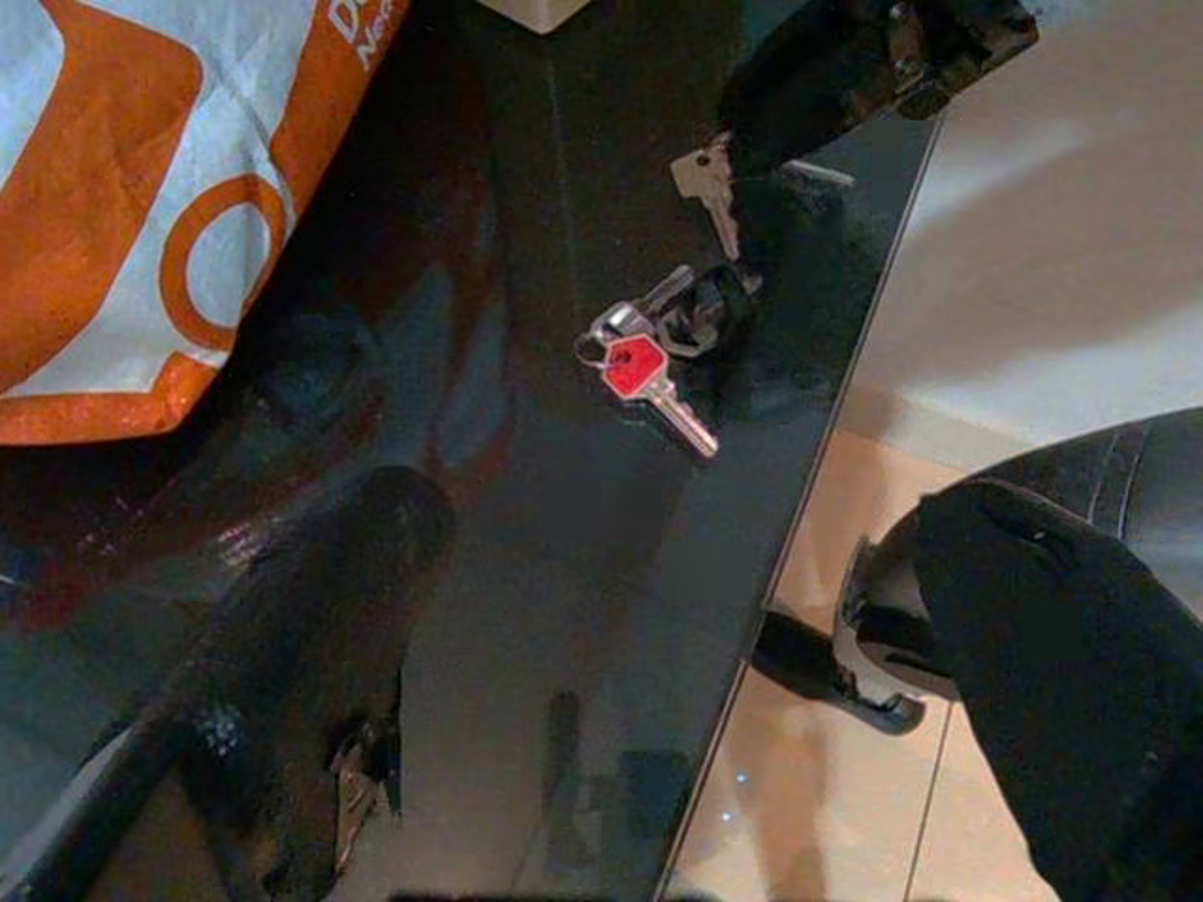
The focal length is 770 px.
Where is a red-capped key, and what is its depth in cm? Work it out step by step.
Location: (636, 361)
Edges: (610, 342), (716, 448)
Apparent size = sqrt((716 - 610)**2 + (448 - 342)**2) = 150 px
Physical size ~ 5.3 cm
Distance = focal length * physical size / apparent size = 770 * 5.3 / 150 = 27.2 cm
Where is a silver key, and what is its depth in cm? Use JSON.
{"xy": [703, 170], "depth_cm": 30.1}
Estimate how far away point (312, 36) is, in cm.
25.2
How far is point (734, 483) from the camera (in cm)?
26.2
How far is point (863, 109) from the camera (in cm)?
23.5
